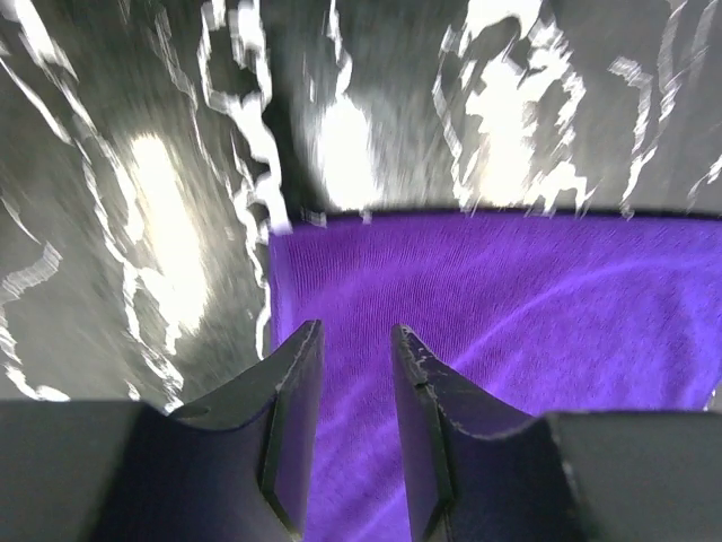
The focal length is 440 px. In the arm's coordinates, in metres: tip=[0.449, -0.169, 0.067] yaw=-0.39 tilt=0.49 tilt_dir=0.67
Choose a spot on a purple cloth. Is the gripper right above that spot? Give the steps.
Purple cloth: pixel (568, 313)
Going straight down, the gripper lands at: (330, 272)
Gap right in the picture ≈ 0.130 m
Gap up in the picture ≈ -0.038 m
Picture right, in the arm's axes = (cos(yaw), sin(yaw)) = (cos(-0.39), sin(-0.39)) = (0.925, -0.380)
Picture up, in the arm's axes = (-sin(yaw), cos(yaw)) = (0.380, 0.925)
Move = gap right × picture right + gap up × picture up = 0.130 × (0.925, -0.380) + (-0.038) × (0.380, 0.925) = (0.106, -0.085) m
Goal = tip + move = (0.449, -0.169) + (0.106, -0.085) = (0.555, -0.254) m
Length of the move = √(0.106² + (-0.085)²) = 0.136 m
Lined up (within 0.02 m)? 0.136 ≥ 0.02, so no
